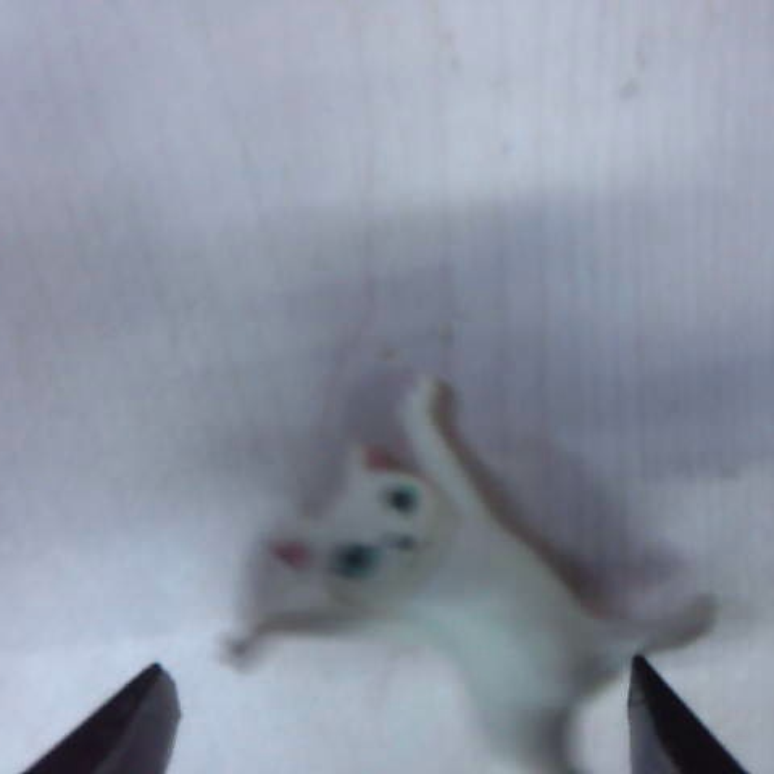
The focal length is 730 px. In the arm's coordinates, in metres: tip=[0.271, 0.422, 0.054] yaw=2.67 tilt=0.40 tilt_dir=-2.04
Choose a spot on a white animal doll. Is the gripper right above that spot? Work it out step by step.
White animal doll: pixel (465, 595)
Where the gripper would land: (417, 607)
Gap right in the picture: about 0.007 m
Gap up in the picture: about 0.002 m
Picture right, in the arm's axes = (cos(yaw), sin(yaw)) = (cos(2.67), sin(2.67)) = (-0.891, 0.454)
Picture up, in the arm's axes = (-sin(yaw), cos(yaw)) = (-0.454, -0.891)
Move = gap right * picture right + gap up * picture up = 0.007 * (-0.891, 0.454) + 0.002 * (-0.454, -0.891) = (-0.007, 0.001) m
New position = tip + move = (0.271, 0.422) + (-0.007, 0.001) = (0.264, 0.423) m
Distance to move = sqrt((-0.007)^2 + 0.001^2) = 0.007 m
Lined up (within 0.02 m)? 0.007 < 0.02, so yes
